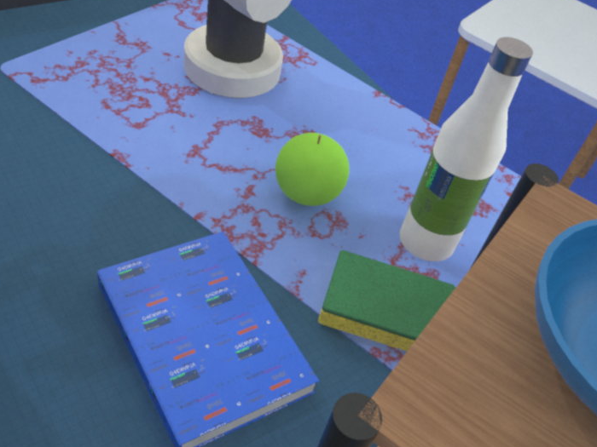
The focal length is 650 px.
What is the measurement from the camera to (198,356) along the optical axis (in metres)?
0.52

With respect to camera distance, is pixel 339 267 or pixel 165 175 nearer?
pixel 339 267

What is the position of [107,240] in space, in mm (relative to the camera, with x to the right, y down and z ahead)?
(-180, 16, 615)

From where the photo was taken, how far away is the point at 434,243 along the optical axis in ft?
2.10

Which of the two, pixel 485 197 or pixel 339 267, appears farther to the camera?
pixel 485 197

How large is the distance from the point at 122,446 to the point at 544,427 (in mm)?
343

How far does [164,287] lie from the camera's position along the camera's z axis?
563 millimetres

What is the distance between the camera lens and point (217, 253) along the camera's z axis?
59.8 cm

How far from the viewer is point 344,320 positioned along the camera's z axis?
0.57 m

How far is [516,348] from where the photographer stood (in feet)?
0.87

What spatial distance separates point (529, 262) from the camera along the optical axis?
0.30 meters

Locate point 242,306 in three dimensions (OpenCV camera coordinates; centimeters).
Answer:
(-4.9, 7.2, 56.2)

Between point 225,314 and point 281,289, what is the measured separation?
72mm

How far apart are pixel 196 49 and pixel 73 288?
35.1 centimetres

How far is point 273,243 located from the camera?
2.104 feet

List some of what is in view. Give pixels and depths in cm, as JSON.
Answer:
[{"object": "sponge", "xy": [381, 300], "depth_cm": 58.1}, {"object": "book", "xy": [205, 340], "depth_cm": 53.3}, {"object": "bottle", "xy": [465, 157], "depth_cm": 56.0}]

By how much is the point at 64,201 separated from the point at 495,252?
0.47 metres
